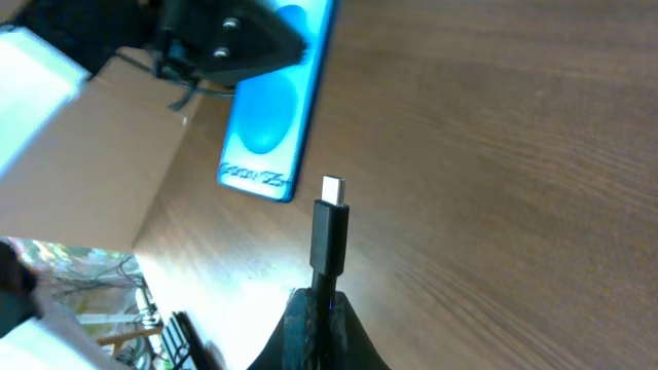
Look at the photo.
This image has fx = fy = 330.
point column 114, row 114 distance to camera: 76.8 centimeters
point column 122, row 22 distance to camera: 25.5 centimeters
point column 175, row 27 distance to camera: 22.6 centimeters
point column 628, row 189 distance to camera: 28.2 centimeters
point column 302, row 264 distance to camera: 49.2 centimeters
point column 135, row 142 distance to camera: 81.6 centimeters
